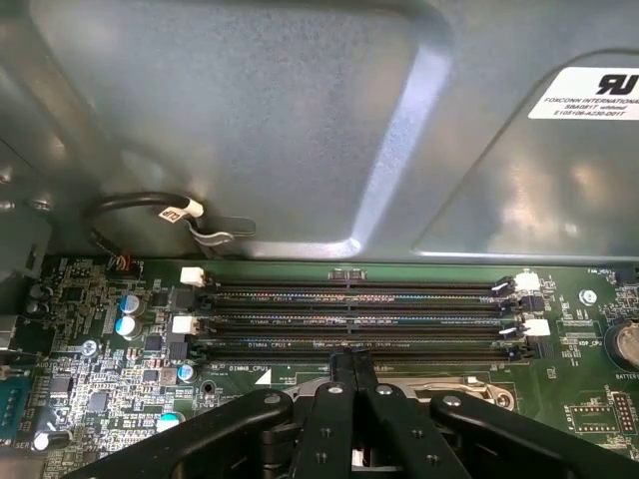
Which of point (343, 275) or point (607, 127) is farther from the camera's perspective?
point (343, 275)

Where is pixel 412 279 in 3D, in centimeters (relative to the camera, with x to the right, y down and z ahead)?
(4.3, 1.7, 18.6)

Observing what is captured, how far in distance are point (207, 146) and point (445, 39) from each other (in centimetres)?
6.9

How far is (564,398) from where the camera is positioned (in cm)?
17.2

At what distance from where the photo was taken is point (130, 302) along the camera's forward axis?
6.50 inches

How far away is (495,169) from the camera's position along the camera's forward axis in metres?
0.119

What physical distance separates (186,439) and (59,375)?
0.359 feet

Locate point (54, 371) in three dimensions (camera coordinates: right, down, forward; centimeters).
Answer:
(-10.9, 5.2, 16.0)

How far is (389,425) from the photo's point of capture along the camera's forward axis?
0.090m

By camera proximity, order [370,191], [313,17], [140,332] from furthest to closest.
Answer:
1. [140,332]
2. [370,191]
3. [313,17]

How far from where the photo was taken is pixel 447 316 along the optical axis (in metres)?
0.180

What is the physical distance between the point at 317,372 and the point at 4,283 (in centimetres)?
12.8

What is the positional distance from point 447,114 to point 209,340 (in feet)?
0.421

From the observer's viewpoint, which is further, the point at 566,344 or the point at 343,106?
the point at 566,344

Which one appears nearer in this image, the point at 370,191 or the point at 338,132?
the point at 338,132

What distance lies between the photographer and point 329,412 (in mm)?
98

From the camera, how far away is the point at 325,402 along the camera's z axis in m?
0.104

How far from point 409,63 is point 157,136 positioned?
6.9cm

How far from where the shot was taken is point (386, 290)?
0.183m

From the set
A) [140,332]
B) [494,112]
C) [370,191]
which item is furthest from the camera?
[140,332]

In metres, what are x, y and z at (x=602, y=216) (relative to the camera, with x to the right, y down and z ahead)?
(0.109, -0.011, 0.151)

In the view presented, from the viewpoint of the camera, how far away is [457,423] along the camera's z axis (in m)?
0.098

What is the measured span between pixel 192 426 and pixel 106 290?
4.30 inches
